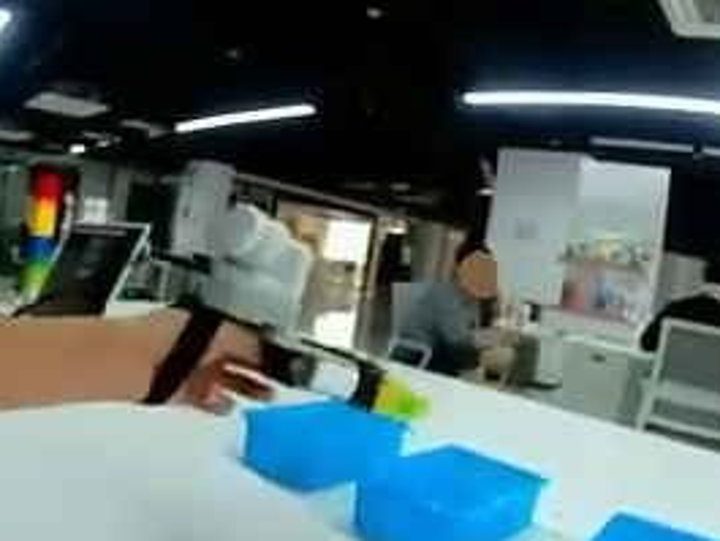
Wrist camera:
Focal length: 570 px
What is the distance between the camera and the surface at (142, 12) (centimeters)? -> 346.6 centimeters.
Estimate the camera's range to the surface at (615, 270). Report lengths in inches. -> 149.9 inches.
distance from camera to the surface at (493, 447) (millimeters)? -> 736 millimeters.
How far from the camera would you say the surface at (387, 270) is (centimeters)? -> 446.6 centimeters.
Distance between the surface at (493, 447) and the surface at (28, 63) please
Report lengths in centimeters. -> 497.9 centimeters.
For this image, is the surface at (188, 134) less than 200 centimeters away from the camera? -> No.
